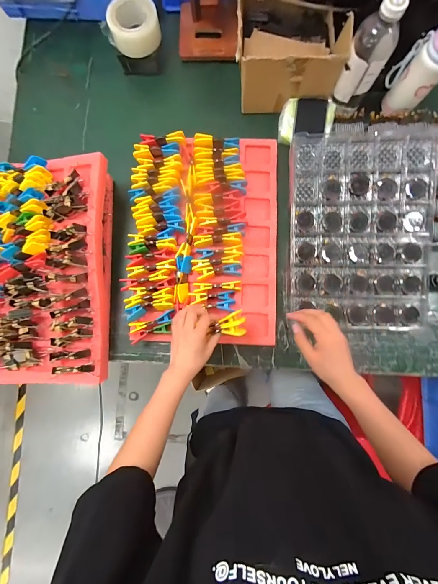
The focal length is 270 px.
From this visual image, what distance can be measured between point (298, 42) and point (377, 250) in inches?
21.17

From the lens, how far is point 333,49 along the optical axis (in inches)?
24.96

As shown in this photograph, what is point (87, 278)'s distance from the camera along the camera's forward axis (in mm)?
565

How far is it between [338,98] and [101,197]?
59.4cm

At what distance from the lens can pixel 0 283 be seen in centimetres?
57.3

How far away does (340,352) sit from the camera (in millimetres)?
422

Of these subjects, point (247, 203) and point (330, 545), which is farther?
point (247, 203)

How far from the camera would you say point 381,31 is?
0.509m

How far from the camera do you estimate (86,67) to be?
724 millimetres

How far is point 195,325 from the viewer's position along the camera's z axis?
1.589ft

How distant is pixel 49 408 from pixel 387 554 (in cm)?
168.4

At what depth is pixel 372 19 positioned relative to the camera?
0.506m

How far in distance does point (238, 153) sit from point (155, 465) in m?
0.665

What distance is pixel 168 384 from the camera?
0.455 m

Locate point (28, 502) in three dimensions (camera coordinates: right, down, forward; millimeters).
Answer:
(-991, 1095, 1391)

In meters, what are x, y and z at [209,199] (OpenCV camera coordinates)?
(-0.022, -0.213, 0.615)

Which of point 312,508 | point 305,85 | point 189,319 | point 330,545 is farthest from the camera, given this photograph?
point 305,85

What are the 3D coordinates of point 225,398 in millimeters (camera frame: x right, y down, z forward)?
(20, 346, 868)

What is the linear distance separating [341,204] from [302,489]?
1.802 feet

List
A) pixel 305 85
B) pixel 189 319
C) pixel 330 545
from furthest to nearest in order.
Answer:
pixel 305 85 → pixel 189 319 → pixel 330 545

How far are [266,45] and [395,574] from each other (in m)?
0.905

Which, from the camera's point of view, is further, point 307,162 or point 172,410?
point 307,162

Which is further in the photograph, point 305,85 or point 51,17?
point 51,17
